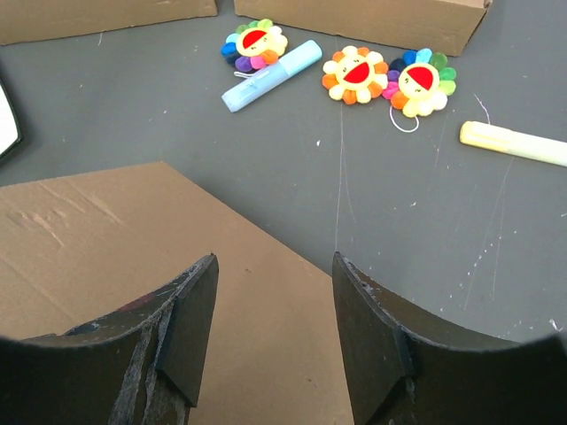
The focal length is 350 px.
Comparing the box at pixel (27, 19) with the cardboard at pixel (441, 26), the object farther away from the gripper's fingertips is the box.
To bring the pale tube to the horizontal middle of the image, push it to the left.
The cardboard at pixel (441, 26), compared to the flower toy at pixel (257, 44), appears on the right side in the image.
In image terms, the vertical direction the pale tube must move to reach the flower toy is up.
